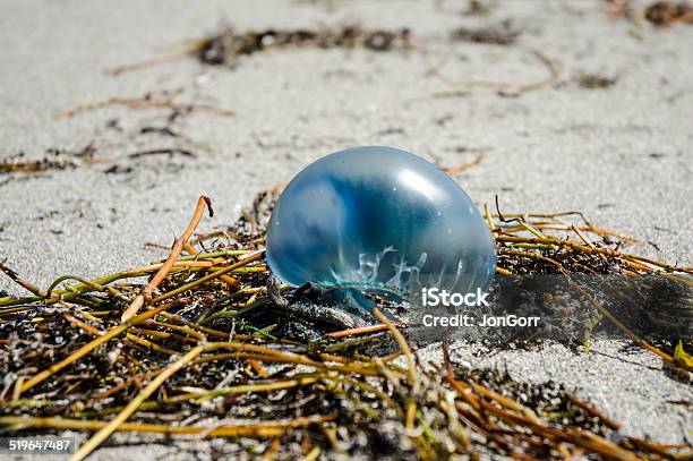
the translucent blue float length estimate: 10.0 cm
